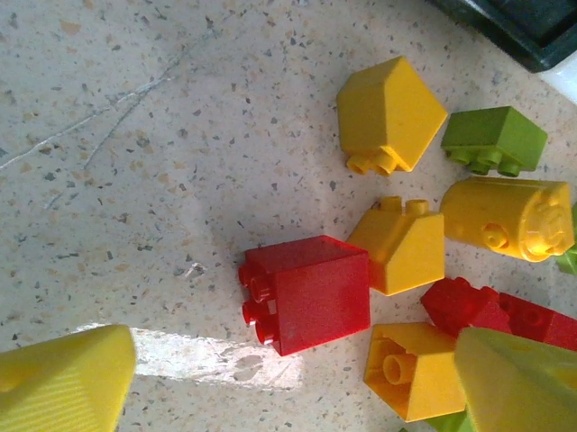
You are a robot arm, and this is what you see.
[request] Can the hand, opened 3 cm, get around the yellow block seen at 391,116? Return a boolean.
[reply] False
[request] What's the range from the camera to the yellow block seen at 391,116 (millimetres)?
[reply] 126 mm
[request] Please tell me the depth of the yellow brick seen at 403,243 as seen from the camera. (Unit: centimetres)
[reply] 13.7 cm
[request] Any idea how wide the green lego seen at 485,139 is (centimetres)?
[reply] 2.7 cm
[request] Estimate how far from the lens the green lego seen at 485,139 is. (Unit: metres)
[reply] 0.157 m
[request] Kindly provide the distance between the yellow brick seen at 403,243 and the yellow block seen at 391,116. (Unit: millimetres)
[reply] 49 mm
